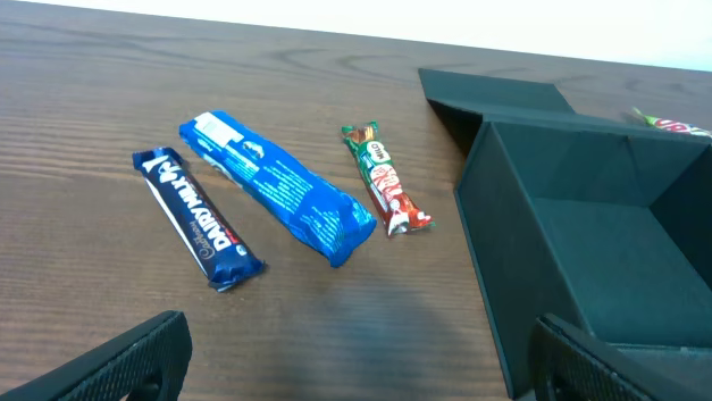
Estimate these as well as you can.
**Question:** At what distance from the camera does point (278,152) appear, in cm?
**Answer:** 28.4 cm

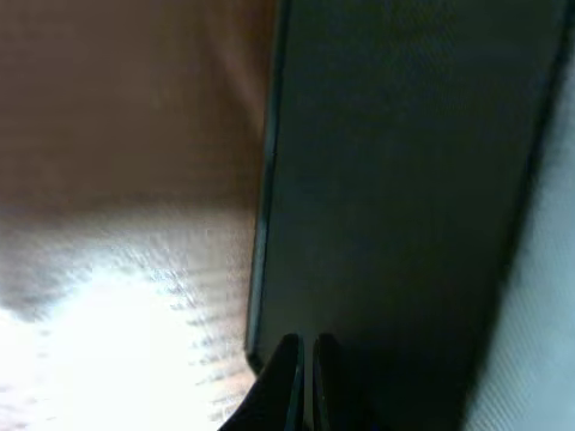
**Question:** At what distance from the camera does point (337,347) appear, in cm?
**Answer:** 8.3 cm

